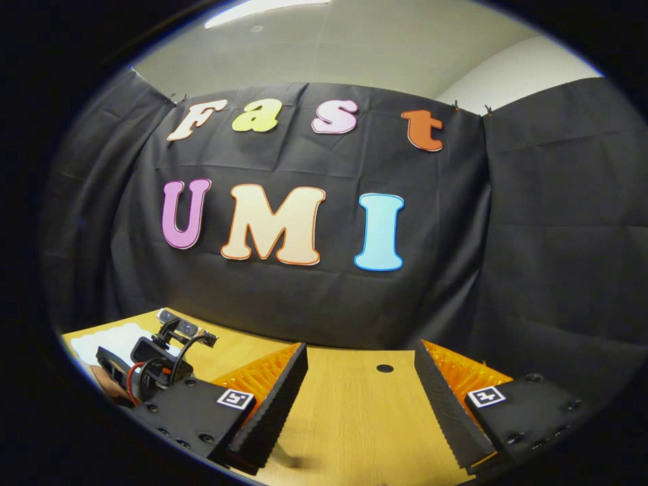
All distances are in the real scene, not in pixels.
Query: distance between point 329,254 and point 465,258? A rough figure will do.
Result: My estimate is 53 cm.
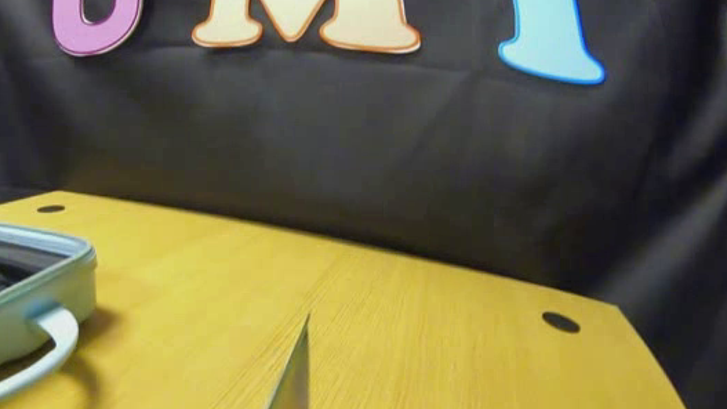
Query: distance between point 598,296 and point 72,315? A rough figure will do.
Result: My estimate is 76 cm.
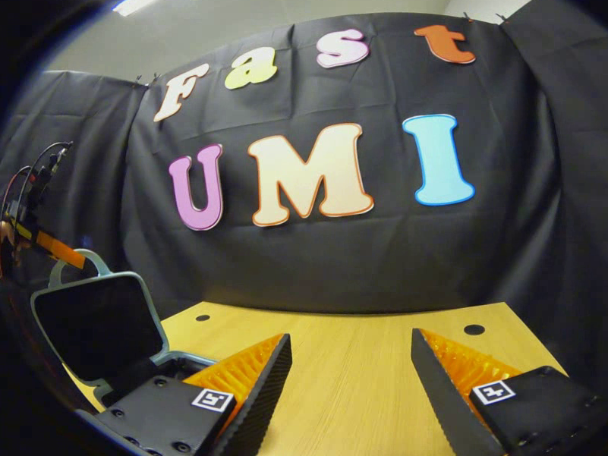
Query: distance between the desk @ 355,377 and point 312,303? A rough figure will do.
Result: My estimate is 35 cm.
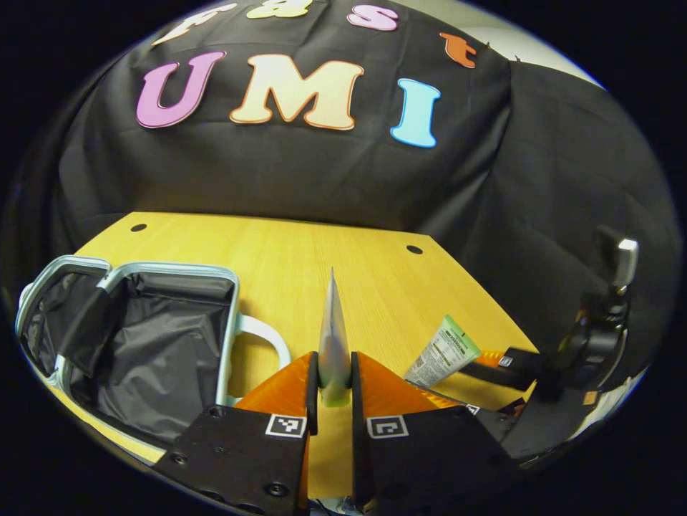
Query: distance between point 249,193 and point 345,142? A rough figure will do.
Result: My estimate is 32 cm.
